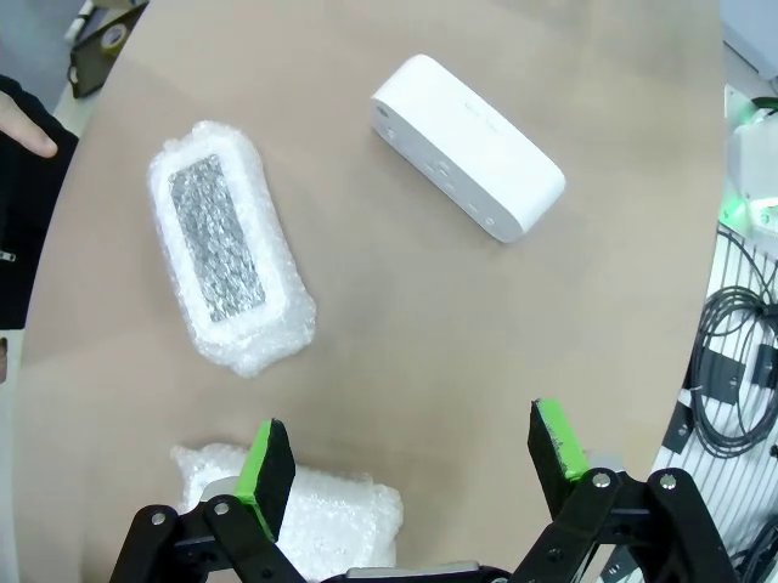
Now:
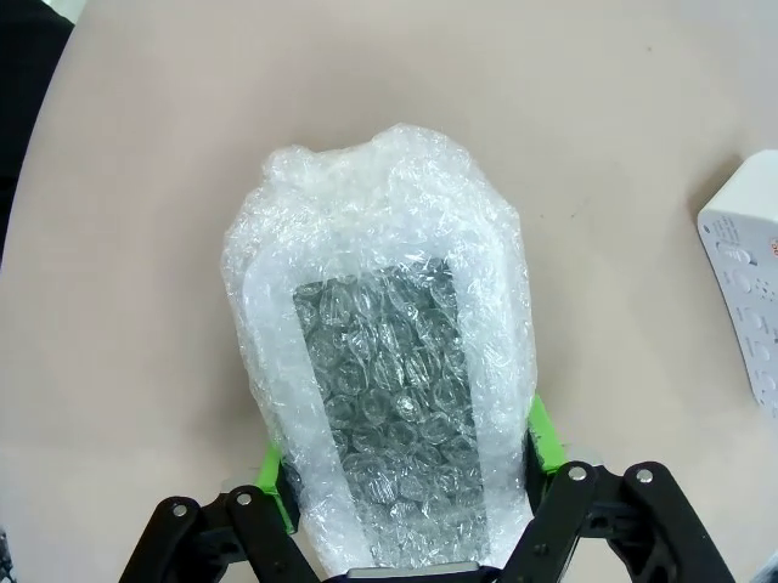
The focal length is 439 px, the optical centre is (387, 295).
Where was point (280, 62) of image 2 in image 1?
[178, 118]
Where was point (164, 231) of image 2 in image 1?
[132, 197]
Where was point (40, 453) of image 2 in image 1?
[51, 354]
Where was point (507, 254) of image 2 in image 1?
[239, 146]
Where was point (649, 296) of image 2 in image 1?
[364, 180]
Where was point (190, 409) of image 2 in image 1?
[140, 287]
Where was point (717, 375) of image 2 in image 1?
[443, 221]
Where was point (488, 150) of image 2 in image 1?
[263, 133]
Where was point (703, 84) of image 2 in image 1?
[378, 69]
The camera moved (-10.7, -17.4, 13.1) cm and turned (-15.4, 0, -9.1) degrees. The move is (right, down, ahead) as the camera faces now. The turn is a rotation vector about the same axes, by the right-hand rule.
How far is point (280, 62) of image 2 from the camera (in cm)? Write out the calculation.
In image 1: (178, 118)
Lens distortion: too large to triangulate
Depth: about 14.1 cm
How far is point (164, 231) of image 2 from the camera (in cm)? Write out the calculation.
In image 1: (132, 197)
Lens distortion: too large to triangulate
Depth: about 15.6 cm
